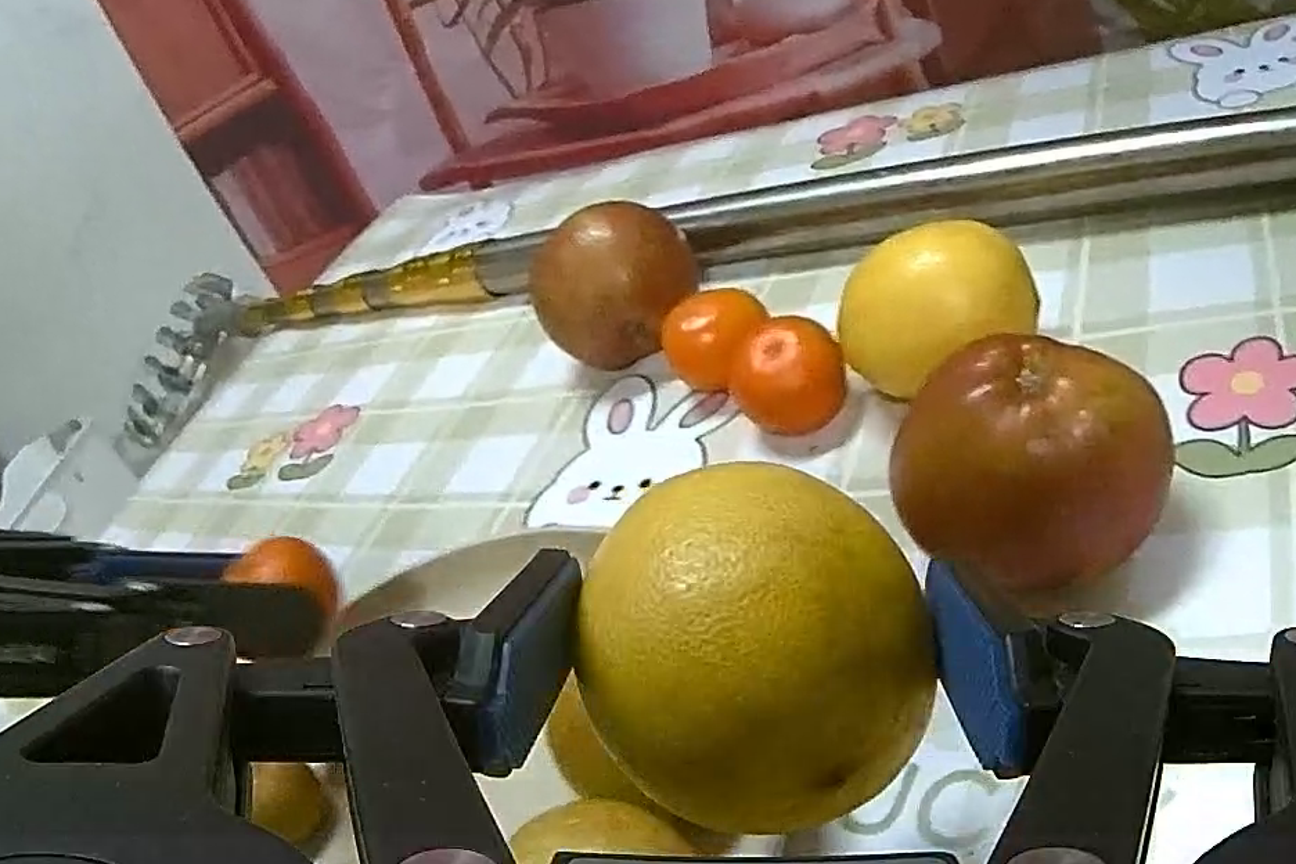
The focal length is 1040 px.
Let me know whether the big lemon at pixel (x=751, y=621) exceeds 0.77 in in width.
yes

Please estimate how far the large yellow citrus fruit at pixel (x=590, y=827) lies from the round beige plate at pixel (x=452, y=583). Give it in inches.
5.4 in

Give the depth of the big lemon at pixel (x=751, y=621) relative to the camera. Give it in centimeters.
11.8 cm

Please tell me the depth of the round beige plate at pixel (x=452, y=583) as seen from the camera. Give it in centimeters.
30.8 cm

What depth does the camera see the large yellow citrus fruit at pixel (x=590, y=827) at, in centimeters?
18.7 cm

